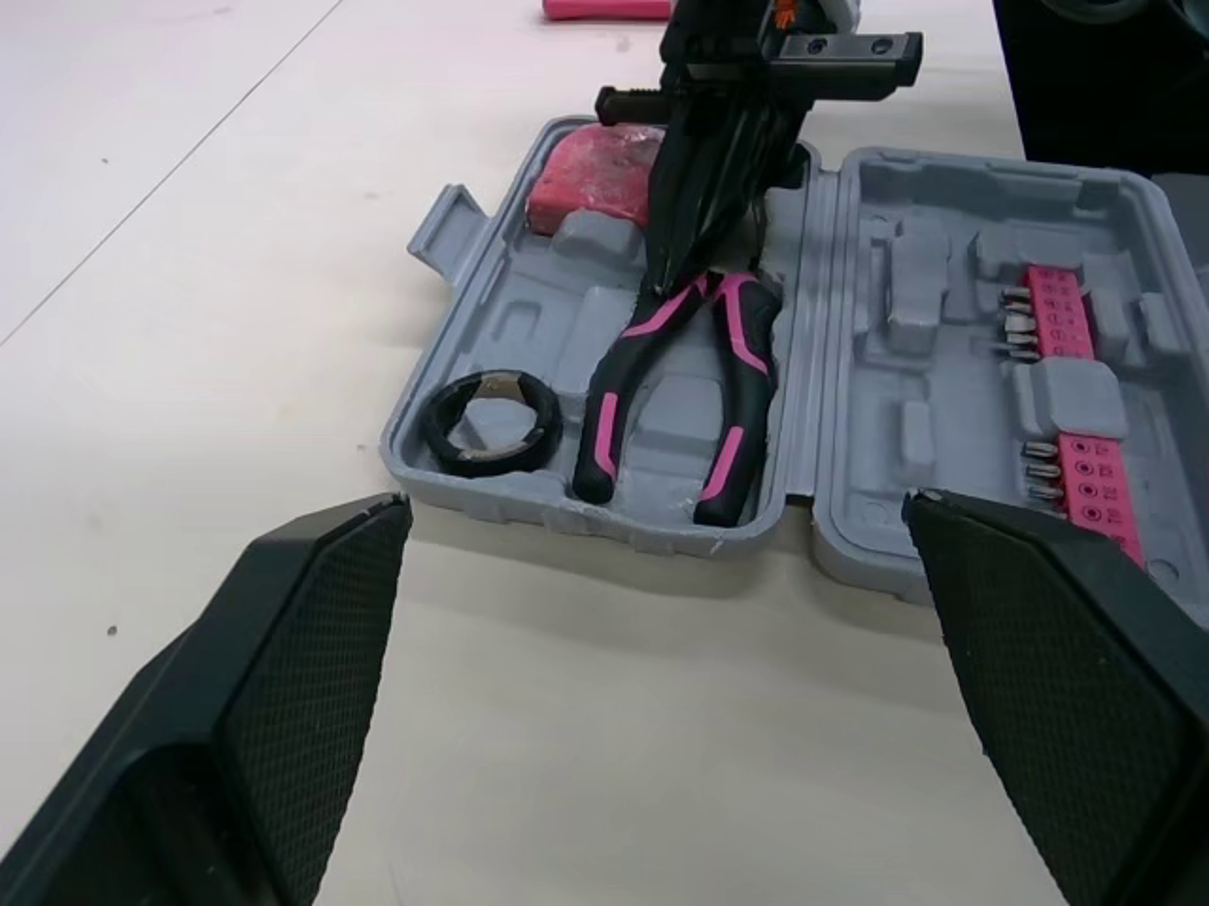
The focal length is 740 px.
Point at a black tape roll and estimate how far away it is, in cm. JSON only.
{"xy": [450, 418], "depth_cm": 24.1}
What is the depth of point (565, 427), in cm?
23.8
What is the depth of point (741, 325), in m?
0.246
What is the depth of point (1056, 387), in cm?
22.1
